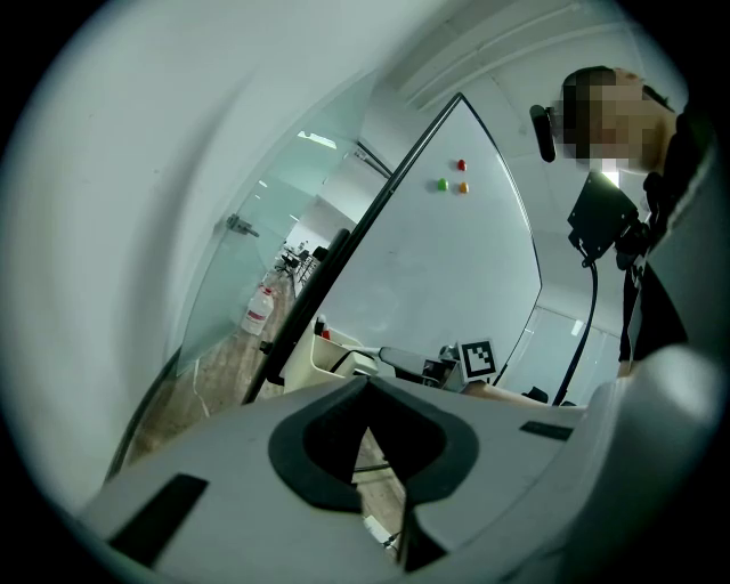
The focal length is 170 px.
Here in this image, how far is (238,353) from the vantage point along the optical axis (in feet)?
4.233

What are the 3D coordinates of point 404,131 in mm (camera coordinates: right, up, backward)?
(489, 1953, -1641)

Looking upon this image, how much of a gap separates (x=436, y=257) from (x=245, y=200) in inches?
34.45

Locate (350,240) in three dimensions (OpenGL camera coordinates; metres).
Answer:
(-0.024, 0.087, -0.290)

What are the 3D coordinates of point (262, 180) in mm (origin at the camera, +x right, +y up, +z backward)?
(-517, 561, -716)

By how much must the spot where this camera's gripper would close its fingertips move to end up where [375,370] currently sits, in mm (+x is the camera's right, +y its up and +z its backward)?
(10, -73, -147)

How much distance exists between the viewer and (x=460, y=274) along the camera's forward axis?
0.433m

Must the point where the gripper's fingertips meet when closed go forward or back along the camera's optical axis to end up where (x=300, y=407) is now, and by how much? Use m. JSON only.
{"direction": "back", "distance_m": 0.041}

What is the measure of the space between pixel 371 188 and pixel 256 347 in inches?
132.43

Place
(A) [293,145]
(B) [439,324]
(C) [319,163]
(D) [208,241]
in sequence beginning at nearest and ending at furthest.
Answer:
(B) [439,324]
(D) [208,241]
(A) [293,145]
(C) [319,163]

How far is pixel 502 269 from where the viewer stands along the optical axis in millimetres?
532

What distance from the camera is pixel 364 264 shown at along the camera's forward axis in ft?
1.040

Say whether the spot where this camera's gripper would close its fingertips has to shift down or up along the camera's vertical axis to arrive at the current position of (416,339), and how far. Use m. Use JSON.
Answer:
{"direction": "down", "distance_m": 0.073}

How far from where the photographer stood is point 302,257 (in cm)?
323.4

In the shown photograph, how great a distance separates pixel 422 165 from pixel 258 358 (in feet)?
5.898

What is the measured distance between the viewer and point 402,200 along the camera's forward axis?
1.028 ft

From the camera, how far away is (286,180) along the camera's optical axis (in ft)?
3.018

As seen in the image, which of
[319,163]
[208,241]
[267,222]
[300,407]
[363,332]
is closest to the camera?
[300,407]

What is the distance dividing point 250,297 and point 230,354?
0.546m

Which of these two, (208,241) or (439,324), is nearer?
(439,324)

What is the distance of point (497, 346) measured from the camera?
0.690m

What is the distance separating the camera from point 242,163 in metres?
0.504

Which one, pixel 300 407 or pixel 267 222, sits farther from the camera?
pixel 267 222

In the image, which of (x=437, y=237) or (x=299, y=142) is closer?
(x=437, y=237)

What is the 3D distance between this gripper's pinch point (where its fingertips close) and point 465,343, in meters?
0.196

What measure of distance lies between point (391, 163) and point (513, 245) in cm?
174.9

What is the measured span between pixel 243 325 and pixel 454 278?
1.877m
